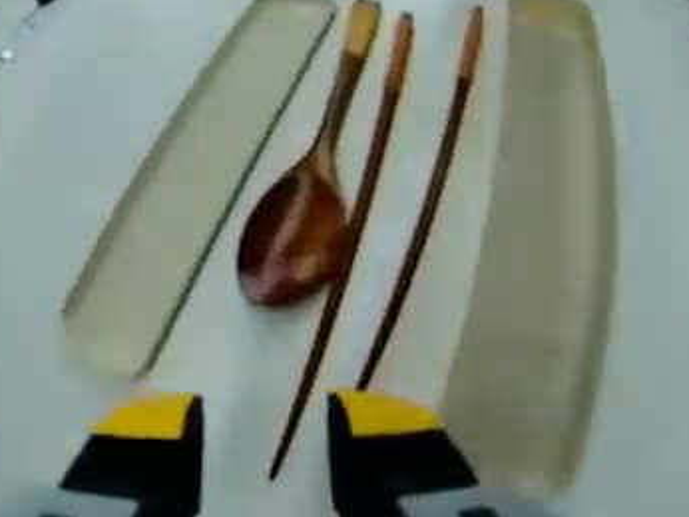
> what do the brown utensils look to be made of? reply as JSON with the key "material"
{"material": "wood"}
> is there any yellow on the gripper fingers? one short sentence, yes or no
Yes, both fingers have yellow on them.
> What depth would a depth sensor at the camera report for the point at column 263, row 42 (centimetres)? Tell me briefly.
Depth: 21.1 cm.
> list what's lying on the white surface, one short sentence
There's a brown spoon, two chopsticks and two long beige tray-like pieces.
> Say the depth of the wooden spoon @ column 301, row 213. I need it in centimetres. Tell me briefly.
Somewhere near 15.6 cm.
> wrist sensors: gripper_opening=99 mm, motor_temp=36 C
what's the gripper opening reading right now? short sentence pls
The gripper opening reads 99 mm.
